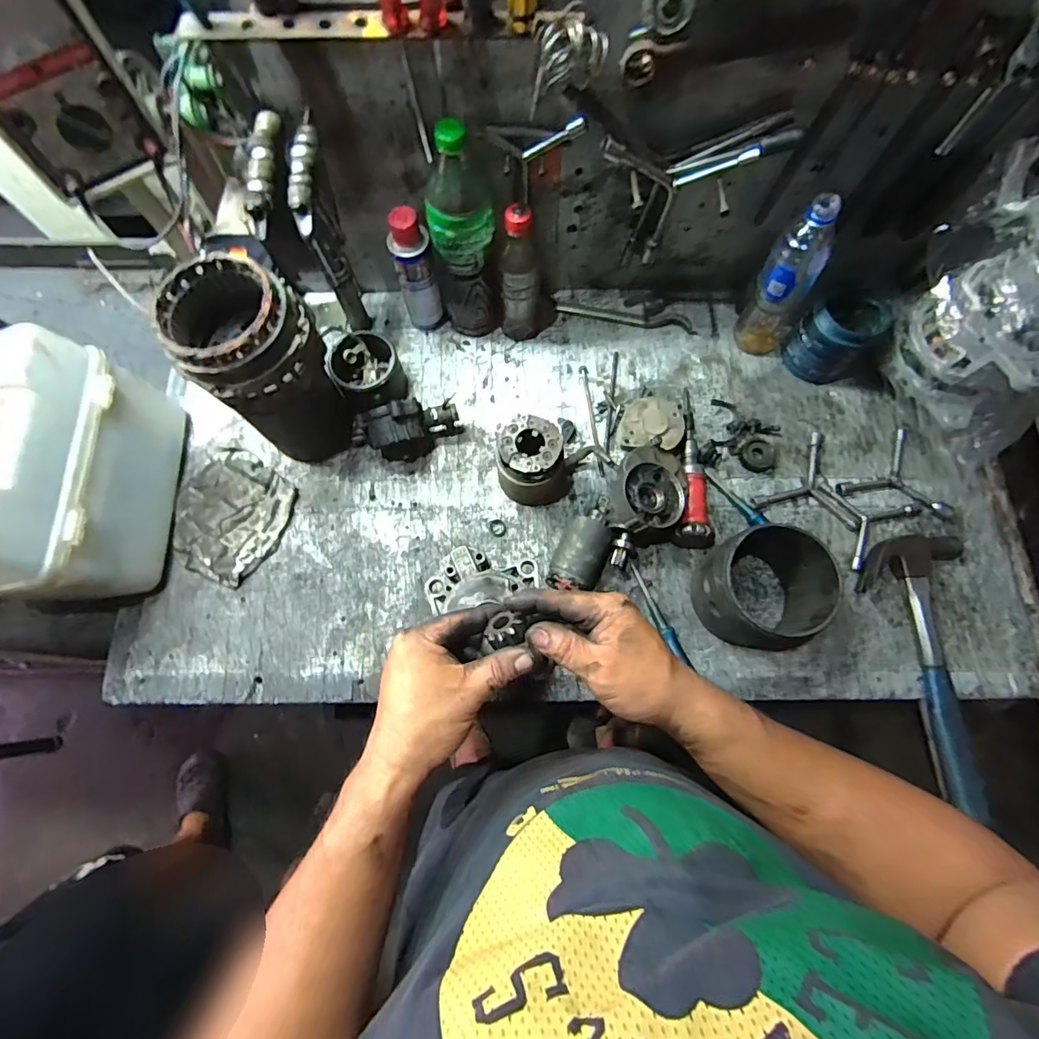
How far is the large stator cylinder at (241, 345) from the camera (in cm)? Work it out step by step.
Endpoints: (164, 278), (353, 424)
Physical size ≈ 27.7 cm
Apparent size = √((353 - 164)² + (424 - 278)²) = 239 px
Focal length ≈ 500 px
Depth = focal length × physical size / apparent size = 500 × 27.7 / 239 = 57.9 cm
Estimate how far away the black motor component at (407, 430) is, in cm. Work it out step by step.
Endpoints: (354, 444), (456, 407)
Physical size ≈ 13.9 cm
Apparent size = √((456 - 354)² + (444 - 407)²) = 109 px
Depth = focal length × physical size / apparent size = 500 × 13.9 / 109 = 63.8 cm
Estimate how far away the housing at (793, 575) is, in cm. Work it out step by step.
Endpoints: (690, 587), (841, 587)
Physical size ≈ 17.1 cm
Apparent size = 841 - 690 = 151 px
Depth = focal length × physical size / apparent size = 500 × 17.1 / 151 = 56.6 cm
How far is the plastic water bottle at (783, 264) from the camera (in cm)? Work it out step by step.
Endpoints: (830, 192), (750, 354)
Physical size ≈ 22.5 cm
Apparent size = √((830 - 750)² + (354 - 192)²) = 181 px
Depth = focal length × physical size / apparent size = 500 × 22.5 / 181 = 62.2 cm
